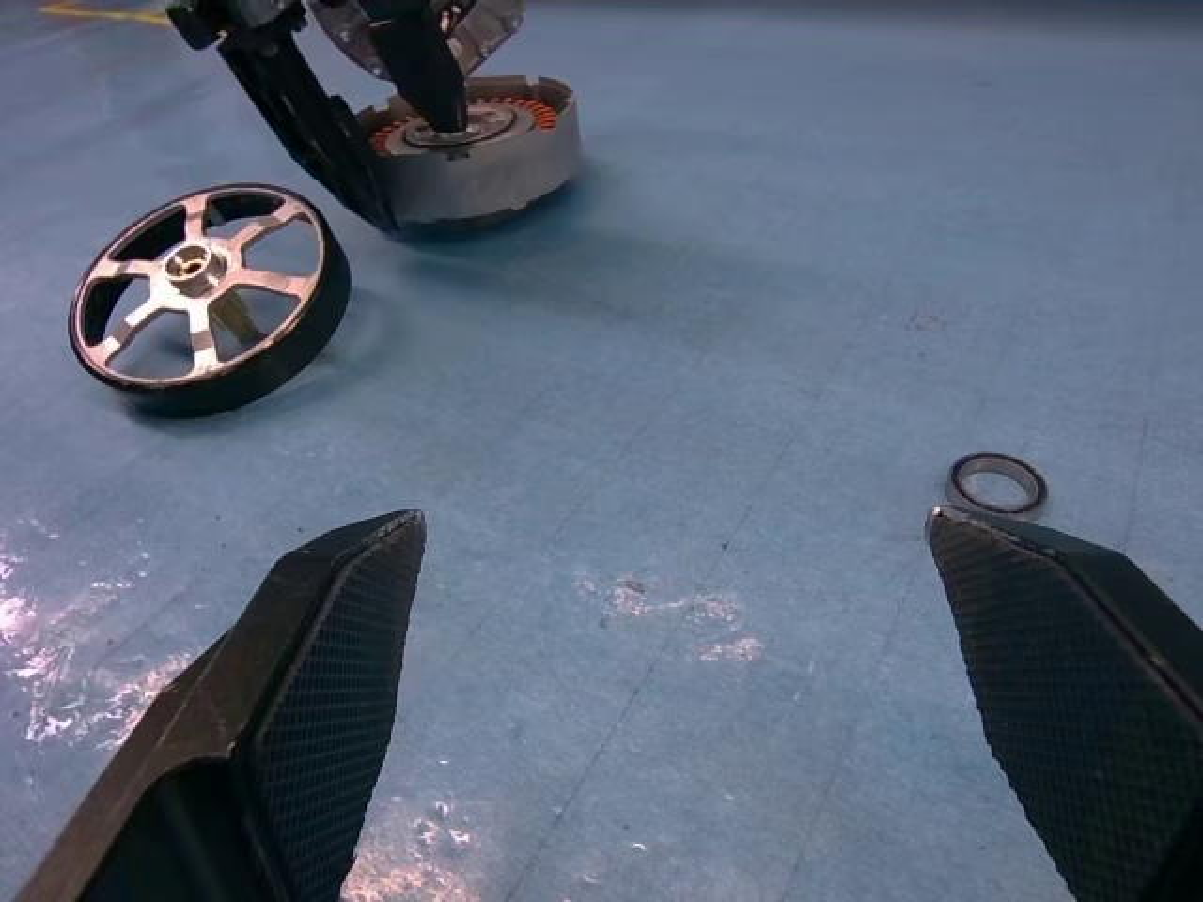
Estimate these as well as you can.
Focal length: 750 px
- the spoked rotor physical width (centimetres): 8
- the spoked rotor distance from lens (centimetres): 23
